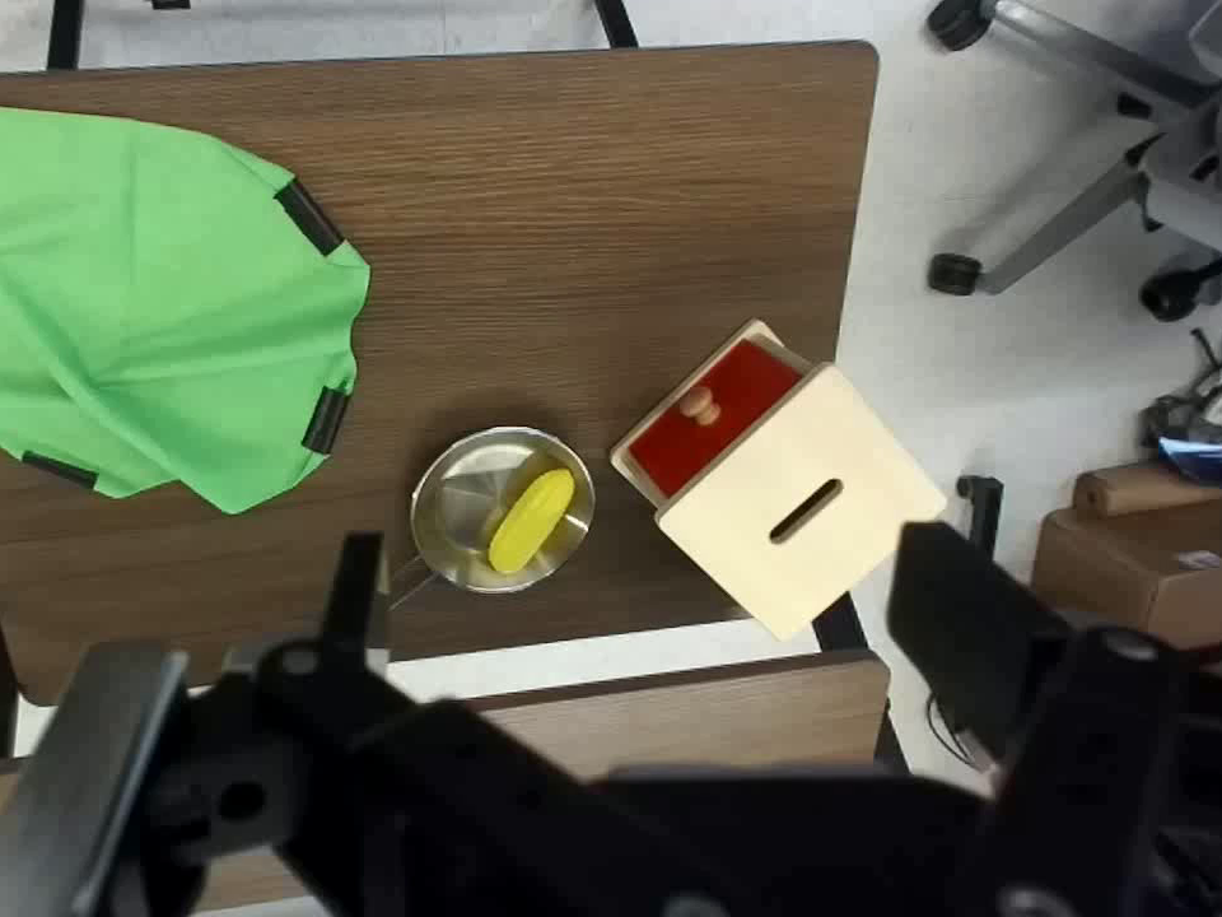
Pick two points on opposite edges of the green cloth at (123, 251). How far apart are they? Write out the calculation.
Real span: about 23.1 cm
Opposite edges: (94, 470), (141, 122)
Span in pixels = sqrt((141 - 94)^2 + (470 - 122)^2) = 351 px
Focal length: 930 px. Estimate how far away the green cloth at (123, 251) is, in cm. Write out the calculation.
Depth = focal length * real span / span in pixels = 930 * 23.1 / 351 = 61.2 cm
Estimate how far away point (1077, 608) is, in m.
1.725
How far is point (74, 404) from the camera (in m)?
0.610
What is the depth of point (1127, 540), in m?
1.659
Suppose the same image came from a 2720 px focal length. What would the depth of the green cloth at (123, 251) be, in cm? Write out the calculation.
Depth = focal length * real span / span in pixels = 2720 * 23.1 / 351 = 179.0 cm
